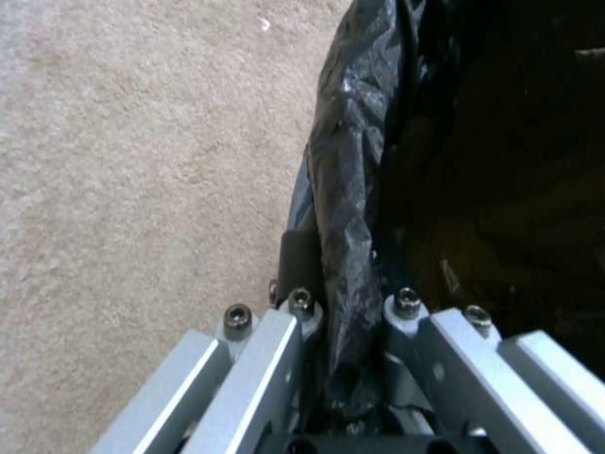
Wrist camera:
Operator: Can you tell if point (363, 379) is closer to the camera than point (67, 210)?
Options: Yes | No
Robot: Yes
Operator: Can you tell if point (177, 167) is closer to the camera than point (399, 19)?
Options: Yes | No
Robot: No
Operator: Tell me the distance from the camera to point (201, 255).
Options: 324 millimeters | 553 millimeters | 941 millimeters | 191 millimeters
Robot: 324 millimeters
Operator: the depth at point (170, 82)?
Options: 546 millimeters | 353 millimeters
Robot: 353 millimeters
Operator: Tell me the distance from the viewpoint to point (82, 39).
Options: 2053 millimeters | 616 millimeters | 1125 millimeters | 338 millimeters
Robot: 338 millimeters
Operator: What's the spatial distance between point (399, 19) and point (363, 379)?
Options: 926 millimeters | 208 millimeters | 98 millimeters | 439 millimeters
Robot: 98 millimeters
